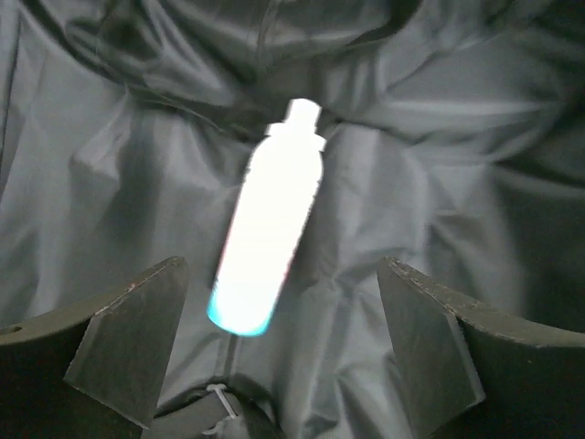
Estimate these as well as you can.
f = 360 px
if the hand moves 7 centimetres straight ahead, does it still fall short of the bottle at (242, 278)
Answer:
no
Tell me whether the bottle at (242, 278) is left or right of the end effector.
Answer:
left
